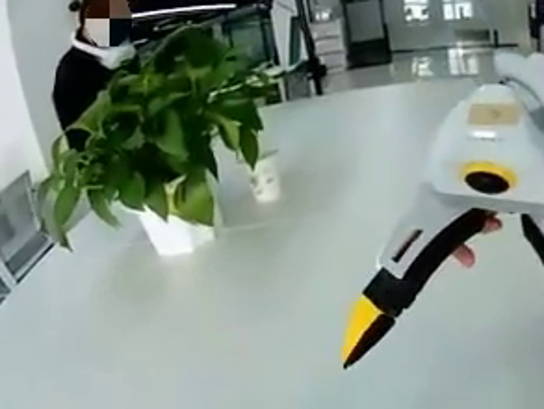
checking depth order, the spot at pixel column 528, row 71 or the spot at pixel column 440, row 313 nearer the camera?
Going with the spot at pixel column 528, row 71.
Is the spot at pixel column 344, row 203 nearer the camera than the spot at pixel column 396, row 376, or is it the reverse?
The spot at pixel column 396, row 376, it seems.
I need to know: is the spot at pixel column 119, row 307 nearer the camera than the spot at pixel column 305, row 173 is?
Yes.
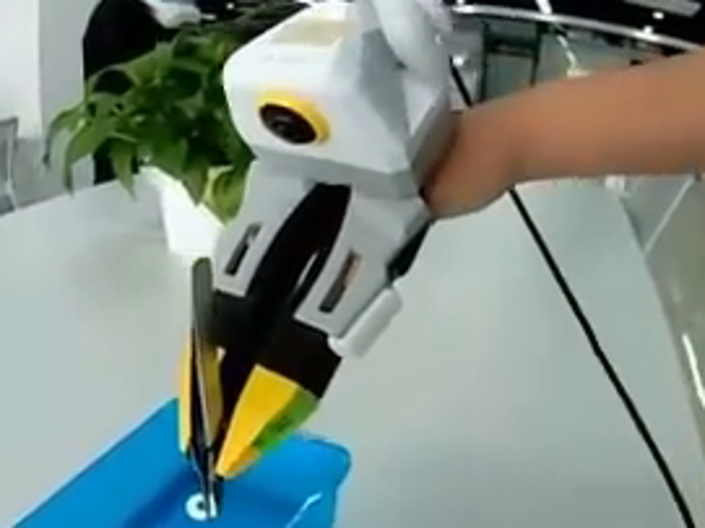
checking depth order, the tweezers located at column 206, row 399 or the spot at pixel column 251, row 526 nearer the camera?
Going with the tweezers located at column 206, row 399.
Is the spot at pixel column 139, row 479 nearer the camera than the spot at pixel column 331, row 40, or is it the reverse?
The spot at pixel column 331, row 40, it seems.
I need to know: is the spot at pixel column 352, row 157 nearer the camera than the spot at pixel column 55, row 230 is?
Yes.
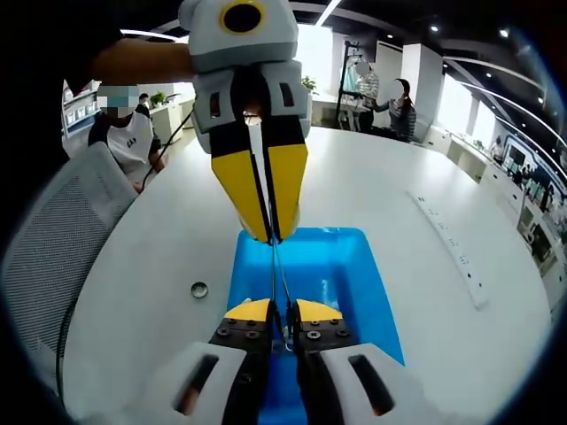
checking depth order, the spot at pixel column 349, row 65 or the spot at pixel column 337, row 260 nearer the camera?
Going with the spot at pixel column 337, row 260.
Is the spot at pixel column 166, row 192 nearer the camera than the spot at pixel column 142, row 297, or is it the reverse?
The spot at pixel column 142, row 297, it seems.
I need to know: is the spot at pixel column 370, row 95 nearer the camera than the spot at pixel column 346, row 62 is?
No.
